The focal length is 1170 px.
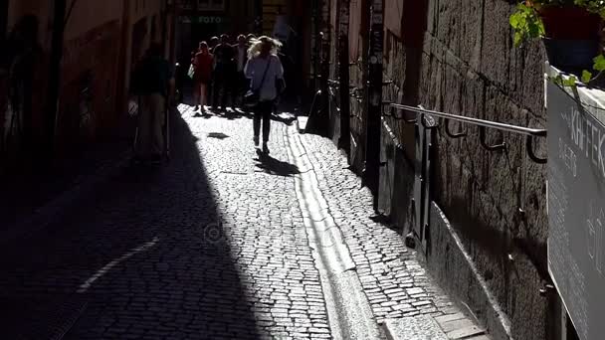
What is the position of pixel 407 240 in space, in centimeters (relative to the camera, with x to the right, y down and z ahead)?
(91, 61, 1019)

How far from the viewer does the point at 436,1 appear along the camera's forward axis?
991cm

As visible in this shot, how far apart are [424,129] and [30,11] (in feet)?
22.1

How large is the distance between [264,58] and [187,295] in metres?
10.3

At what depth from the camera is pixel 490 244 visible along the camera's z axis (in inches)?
271

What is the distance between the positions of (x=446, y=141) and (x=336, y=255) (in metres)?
2.07

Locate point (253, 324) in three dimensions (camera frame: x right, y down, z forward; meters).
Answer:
(-0.31, 0.98, 7.46)

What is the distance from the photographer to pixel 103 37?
21.0 meters

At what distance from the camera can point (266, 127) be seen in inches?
717

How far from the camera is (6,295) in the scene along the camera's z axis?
25.3ft

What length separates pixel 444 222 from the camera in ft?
27.9

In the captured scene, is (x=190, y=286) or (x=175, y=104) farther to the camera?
(x=175, y=104)

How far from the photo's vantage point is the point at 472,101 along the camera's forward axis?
7.63 metres

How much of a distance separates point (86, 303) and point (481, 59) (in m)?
2.99

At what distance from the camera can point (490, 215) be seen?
689cm

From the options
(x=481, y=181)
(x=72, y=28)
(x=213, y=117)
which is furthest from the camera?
(x=213, y=117)

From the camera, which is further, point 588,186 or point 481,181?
point 481,181

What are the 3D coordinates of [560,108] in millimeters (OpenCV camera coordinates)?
(1040, -246, 4723)

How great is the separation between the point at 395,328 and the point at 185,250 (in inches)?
113

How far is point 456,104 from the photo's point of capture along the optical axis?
8359mm

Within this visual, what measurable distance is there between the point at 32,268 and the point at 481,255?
342cm

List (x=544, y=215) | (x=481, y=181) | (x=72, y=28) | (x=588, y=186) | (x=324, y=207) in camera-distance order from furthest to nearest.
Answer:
(x=72, y=28) > (x=324, y=207) > (x=481, y=181) > (x=544, y=215) > (x=588, y=186)

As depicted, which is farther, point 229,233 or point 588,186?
point 229,233
